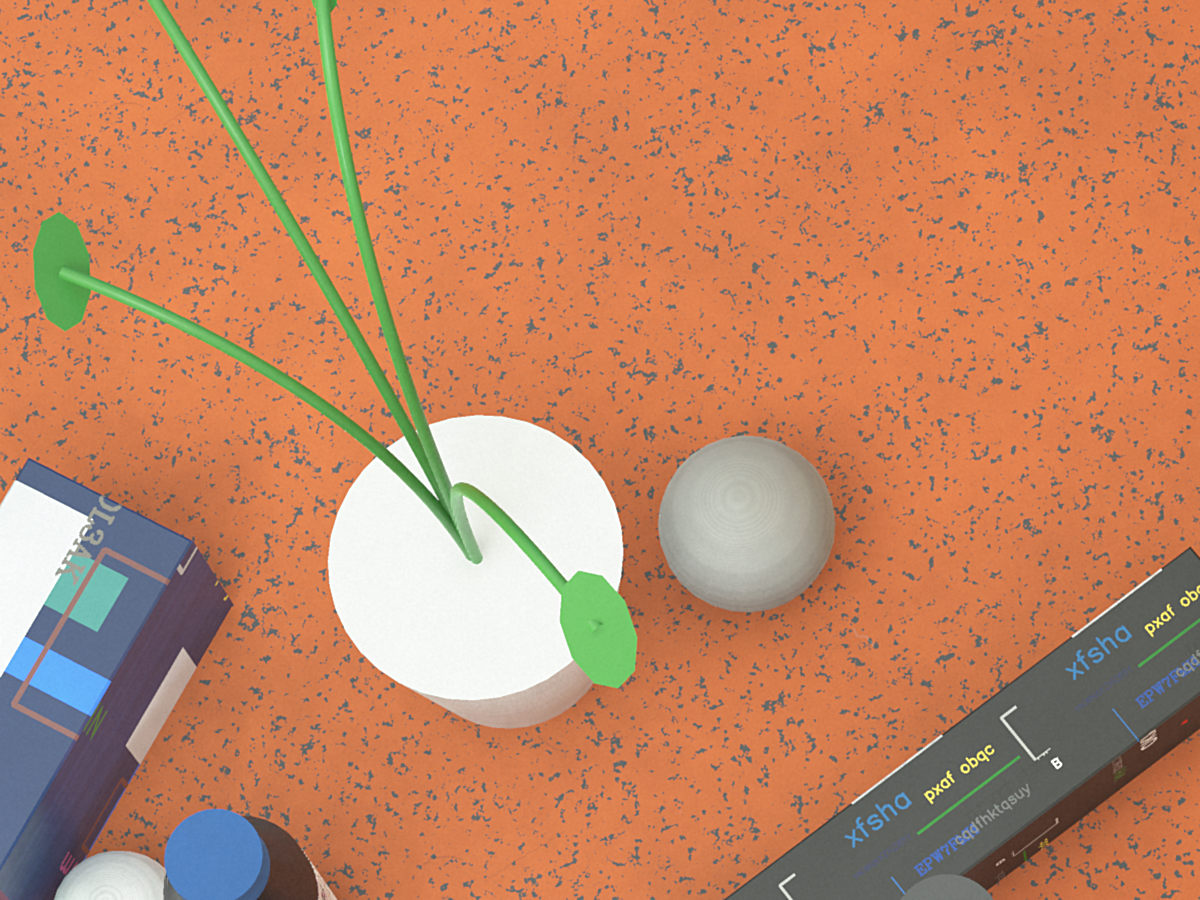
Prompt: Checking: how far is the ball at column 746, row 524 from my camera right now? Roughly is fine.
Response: 1.8 meters.

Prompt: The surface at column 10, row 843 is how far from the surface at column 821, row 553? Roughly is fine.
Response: 0.3 meters.

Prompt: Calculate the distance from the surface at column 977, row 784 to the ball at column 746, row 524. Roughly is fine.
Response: 0.1 meters.

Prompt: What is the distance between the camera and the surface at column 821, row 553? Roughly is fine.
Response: 1.8 meters.

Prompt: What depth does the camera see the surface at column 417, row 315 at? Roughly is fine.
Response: 1.9 meters.

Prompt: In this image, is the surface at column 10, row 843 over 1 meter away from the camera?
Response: Yes.

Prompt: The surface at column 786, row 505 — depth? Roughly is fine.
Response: 1.8 meters.

